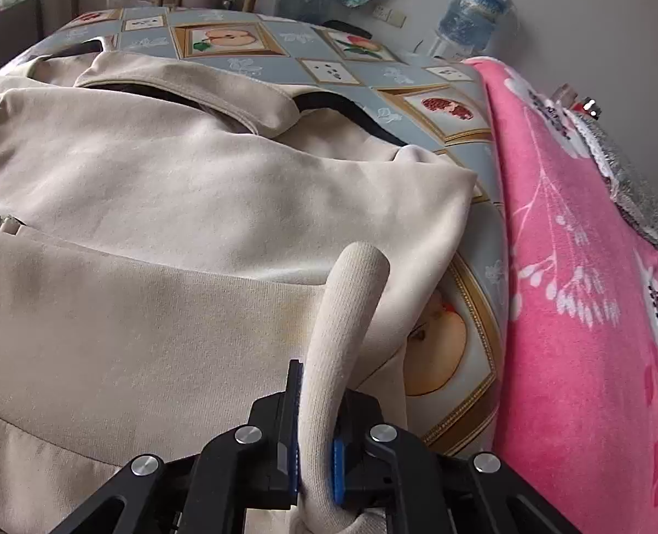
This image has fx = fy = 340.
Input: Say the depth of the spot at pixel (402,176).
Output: 0.226 metres
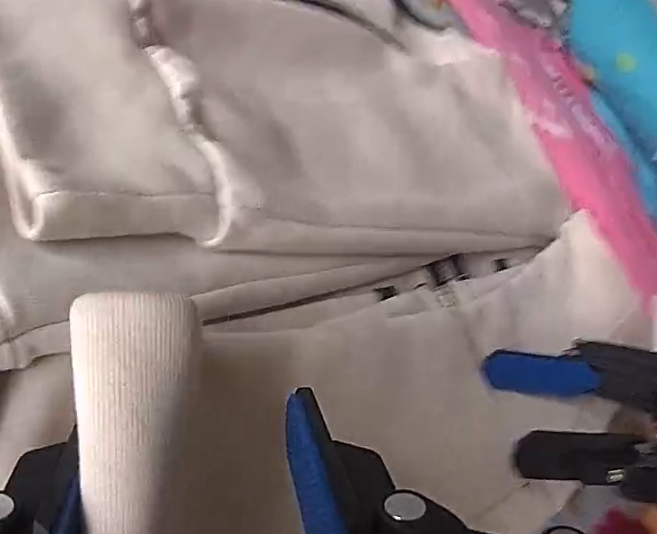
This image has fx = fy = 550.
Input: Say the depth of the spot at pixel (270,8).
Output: 0.265 metres
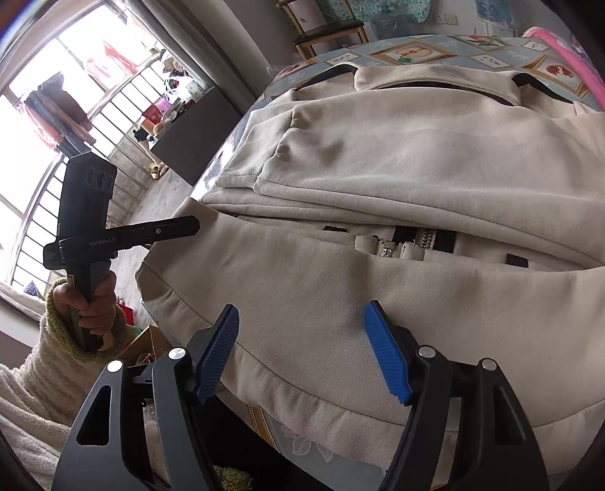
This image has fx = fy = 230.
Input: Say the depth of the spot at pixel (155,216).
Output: 1.531 metres
